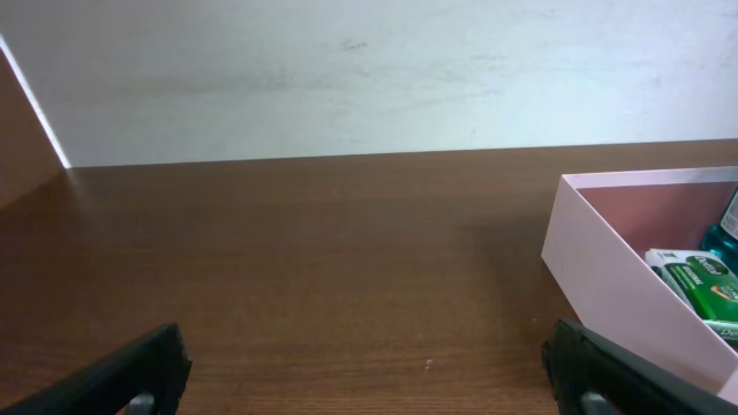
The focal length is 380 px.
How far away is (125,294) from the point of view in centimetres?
36.3

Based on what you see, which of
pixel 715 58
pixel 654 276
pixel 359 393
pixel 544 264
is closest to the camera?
pixel 654 276

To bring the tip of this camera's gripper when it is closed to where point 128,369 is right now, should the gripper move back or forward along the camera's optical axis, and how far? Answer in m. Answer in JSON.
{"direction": "back", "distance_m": 0.023}

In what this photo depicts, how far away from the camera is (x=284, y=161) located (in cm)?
61.5

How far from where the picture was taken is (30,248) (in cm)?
44.0

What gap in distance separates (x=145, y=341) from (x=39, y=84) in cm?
70.2

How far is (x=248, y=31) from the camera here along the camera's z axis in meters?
0.521

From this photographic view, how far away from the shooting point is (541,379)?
0.873 ft

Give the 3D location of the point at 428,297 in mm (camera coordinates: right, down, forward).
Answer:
(53, 81, 341)

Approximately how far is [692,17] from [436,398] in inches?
23.98

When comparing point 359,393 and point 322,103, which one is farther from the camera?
point 322,103

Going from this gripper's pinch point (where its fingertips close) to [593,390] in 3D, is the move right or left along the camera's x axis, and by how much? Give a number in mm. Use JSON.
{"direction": "right", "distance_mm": 47}

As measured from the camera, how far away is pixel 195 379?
11.02 inches

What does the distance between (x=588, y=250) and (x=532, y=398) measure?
0.392 feet

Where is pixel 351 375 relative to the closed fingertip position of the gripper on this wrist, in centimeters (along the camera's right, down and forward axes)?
(-1.3, 9.0, 18.2)

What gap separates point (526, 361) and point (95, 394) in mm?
283

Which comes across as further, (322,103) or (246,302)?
(322,103)

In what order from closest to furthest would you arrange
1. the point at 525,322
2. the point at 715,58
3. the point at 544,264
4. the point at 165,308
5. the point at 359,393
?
1. the point at 359,393
2. the point at 525,322
3. the point at 165,308
4. the point at 544,264
5. the point at 715,58

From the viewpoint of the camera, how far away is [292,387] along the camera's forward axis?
0.271 meters

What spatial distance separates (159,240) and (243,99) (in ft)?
0.824

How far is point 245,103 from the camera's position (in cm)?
57.6

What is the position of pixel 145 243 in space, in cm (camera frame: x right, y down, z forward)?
(-26.3, 4.2, 43.7)

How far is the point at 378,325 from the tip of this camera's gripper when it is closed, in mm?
231

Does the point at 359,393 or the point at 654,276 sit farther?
the point at 359,393

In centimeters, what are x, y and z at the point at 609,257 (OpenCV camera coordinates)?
(16.9, 3.5, 26.3)

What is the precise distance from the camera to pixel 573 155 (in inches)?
22.93
